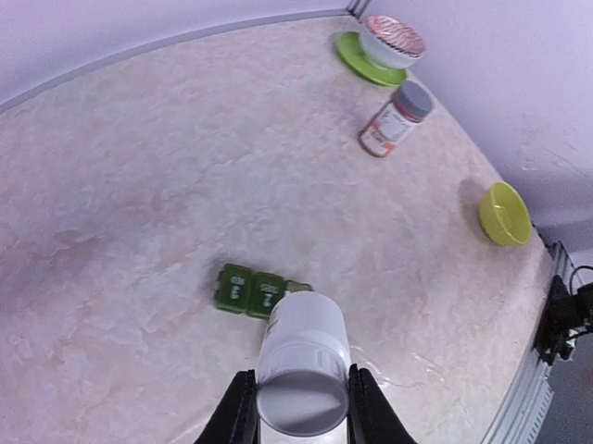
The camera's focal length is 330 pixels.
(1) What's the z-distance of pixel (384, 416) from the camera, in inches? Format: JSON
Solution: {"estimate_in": 2.6}
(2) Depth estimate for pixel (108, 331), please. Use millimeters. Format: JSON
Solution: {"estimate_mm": 241}
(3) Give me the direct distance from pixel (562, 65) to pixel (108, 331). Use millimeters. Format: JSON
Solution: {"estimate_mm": 799}
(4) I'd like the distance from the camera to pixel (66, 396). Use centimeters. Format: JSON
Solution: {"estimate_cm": 20.2}
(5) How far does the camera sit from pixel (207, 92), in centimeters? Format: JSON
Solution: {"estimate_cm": 38.5}
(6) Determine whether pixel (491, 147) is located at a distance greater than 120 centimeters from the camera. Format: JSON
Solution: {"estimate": false}
